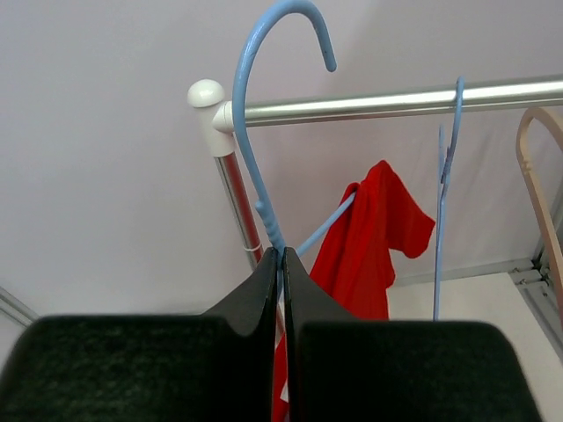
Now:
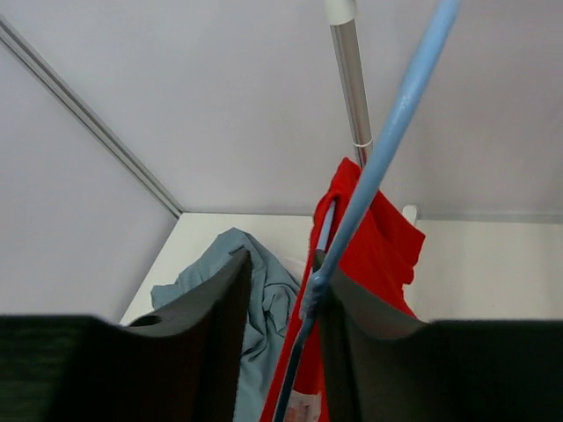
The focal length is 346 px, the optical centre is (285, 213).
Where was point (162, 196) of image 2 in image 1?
[24, 318]
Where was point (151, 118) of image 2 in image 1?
[12, 232]
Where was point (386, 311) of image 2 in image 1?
on the gripper
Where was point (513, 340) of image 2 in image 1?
on the gripper
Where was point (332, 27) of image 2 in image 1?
[215, 158]
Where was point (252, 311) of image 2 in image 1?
on the gripper
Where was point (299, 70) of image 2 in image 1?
[182, 179]
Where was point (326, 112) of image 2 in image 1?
[212, 214]
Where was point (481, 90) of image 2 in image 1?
[340, 188]
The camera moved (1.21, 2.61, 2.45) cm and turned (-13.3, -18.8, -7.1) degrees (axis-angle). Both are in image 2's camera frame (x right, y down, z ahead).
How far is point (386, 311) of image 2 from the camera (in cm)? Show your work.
Same point in image 1: it moves with the camera, so can't triangulate
Depth ≈ 7.8 cm
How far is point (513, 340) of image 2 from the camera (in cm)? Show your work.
Same point in image 1: it moves with the camera, so can't triangulate
Depth ≈ 3.4 cm
